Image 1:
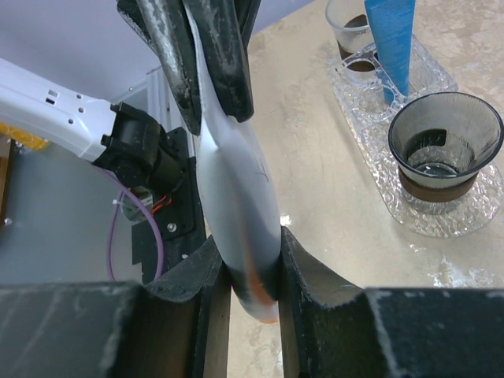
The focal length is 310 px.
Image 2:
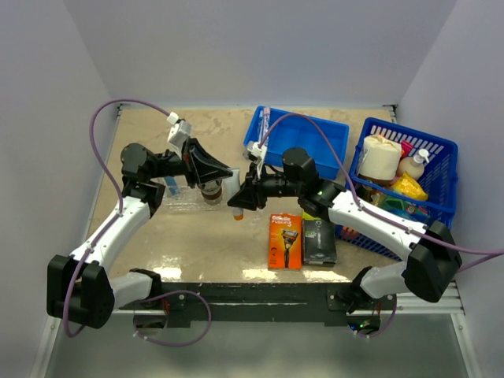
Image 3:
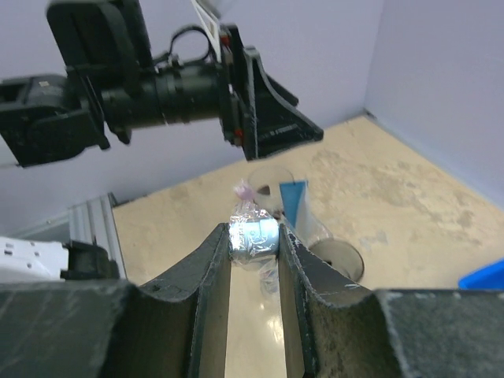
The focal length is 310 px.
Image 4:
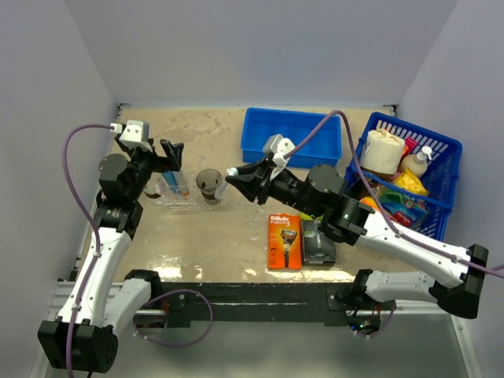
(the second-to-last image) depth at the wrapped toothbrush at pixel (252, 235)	128 millimeters.
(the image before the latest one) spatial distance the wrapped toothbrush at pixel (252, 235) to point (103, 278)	386 millimeters.
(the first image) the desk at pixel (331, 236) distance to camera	371 millimeters.
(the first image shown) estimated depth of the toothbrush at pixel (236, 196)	78 millimeters.
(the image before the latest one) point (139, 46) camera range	258 millimeters.
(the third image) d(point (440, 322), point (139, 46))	290 millimeters.
